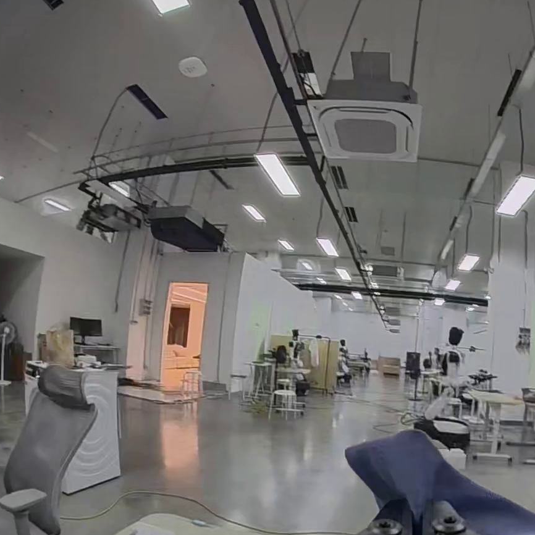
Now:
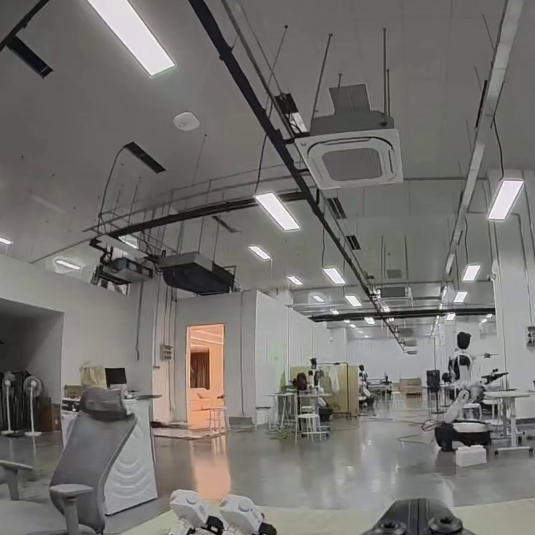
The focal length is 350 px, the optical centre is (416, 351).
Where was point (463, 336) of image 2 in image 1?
[455, 331]
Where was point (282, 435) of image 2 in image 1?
[255, 407]
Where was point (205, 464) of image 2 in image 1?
[174, 431]
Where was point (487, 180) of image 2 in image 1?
[499, 171]
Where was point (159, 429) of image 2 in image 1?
[130, 387]
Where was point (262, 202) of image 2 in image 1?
[263, 163]
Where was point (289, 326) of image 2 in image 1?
[274, 293]
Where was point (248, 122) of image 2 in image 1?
[259, 75]
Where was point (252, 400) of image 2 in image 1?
[228, 366]
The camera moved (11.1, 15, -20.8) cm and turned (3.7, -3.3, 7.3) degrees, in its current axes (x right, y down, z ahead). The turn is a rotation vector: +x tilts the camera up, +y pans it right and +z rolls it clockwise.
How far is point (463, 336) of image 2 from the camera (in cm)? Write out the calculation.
Same point in image 1: (455, 331)
Lens distortion: small
With the camera's turn undone = (455, 331) rotated by (-3.7, 3.3, -7.3) degrees = (474, 347)
Shift in x = 474 − 463 = 11 px
Pixels from centre = 474 − 416 = 58 px
Depth = (focal length × move right − pixels from centre × move ahead) / shift = (350 × 11.1 − 58 × (-20.8)) / 11 = (3885 − (-1206.4)) / 11 = 5091.4 / 11 = 462.9 cm
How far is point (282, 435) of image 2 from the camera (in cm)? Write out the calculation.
Same point in image 1: (255, 407)
Lens distortion: too large to triangulate
Depth by eye ≈ 561.6 cm
